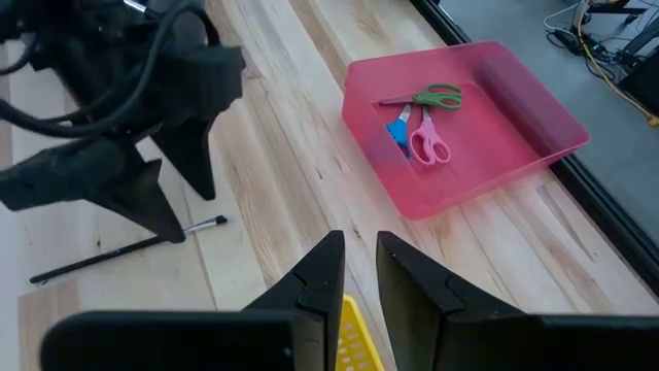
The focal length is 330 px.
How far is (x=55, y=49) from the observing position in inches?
7.40

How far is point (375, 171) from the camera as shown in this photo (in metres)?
0.389

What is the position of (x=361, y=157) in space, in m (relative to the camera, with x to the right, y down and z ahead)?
(0.038, -0.036, 0.399)

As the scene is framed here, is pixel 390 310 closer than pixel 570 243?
Yes

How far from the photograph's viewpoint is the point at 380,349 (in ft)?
0.961

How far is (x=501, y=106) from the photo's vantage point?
0.486 m

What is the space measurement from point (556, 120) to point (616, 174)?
1.975 meters

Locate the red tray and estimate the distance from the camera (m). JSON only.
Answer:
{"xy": [535, 113], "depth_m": 0.449}

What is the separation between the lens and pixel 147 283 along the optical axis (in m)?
0.280

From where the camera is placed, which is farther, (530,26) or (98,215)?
(530,26)

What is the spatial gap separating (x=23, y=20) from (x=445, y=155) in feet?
1.287

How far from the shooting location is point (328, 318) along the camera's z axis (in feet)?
0.201

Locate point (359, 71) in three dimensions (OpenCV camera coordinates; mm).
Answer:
(35, -133, 385)

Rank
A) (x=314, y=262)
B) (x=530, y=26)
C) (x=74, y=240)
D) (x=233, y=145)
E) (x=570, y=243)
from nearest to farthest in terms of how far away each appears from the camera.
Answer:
1. (x=314, y=262)
2. (x=74, y=240)
3. (x=233, y=145)
4. (x=570, y=243)
5. (x=530, y=26)

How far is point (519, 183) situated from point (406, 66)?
210mm

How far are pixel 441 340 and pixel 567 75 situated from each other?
289.1cm

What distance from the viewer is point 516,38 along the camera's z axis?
2419mm

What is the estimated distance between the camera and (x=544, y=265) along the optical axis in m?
0.375
